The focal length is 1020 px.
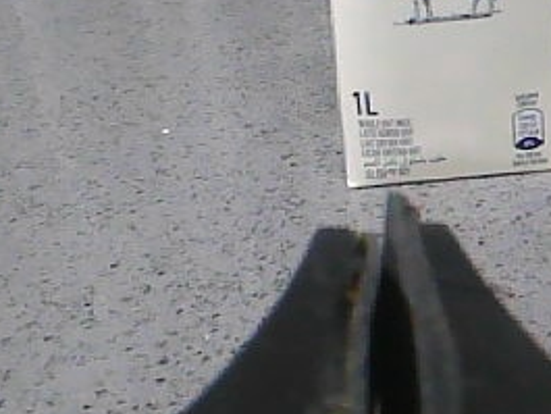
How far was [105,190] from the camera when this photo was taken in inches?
14.57

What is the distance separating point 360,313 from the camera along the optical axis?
0.096 metres

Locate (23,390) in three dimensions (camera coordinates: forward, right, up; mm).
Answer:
(277, -63, -45)

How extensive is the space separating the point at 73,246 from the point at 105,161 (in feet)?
0.203

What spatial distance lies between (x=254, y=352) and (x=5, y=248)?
26.9cm

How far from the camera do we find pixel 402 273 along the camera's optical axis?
4.21 inches

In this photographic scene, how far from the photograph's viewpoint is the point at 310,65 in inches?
17.77

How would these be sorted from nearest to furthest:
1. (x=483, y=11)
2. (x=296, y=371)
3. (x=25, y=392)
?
(x=296, y=371) < (x=25, y=392) < (x=483, y=11)

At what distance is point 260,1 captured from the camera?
0.551m

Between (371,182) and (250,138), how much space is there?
69mm

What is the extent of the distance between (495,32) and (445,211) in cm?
5.8

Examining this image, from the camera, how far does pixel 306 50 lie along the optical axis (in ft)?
1.536

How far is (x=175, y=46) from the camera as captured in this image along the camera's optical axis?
49.9 cm

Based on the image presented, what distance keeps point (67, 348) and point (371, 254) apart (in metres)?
0.194

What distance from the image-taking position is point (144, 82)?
462 millimetres

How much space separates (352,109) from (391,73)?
0.018m

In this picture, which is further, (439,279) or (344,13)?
(344,13)

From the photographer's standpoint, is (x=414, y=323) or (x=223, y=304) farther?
(x=223, y=304)

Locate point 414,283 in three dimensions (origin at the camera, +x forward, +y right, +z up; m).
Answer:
(0.104, 0.014, -0.008)

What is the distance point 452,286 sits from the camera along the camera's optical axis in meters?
0.102

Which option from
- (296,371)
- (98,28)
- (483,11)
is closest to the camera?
(296,371)

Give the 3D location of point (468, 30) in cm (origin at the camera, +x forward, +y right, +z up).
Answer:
(30.7, 5.9, 5.4)
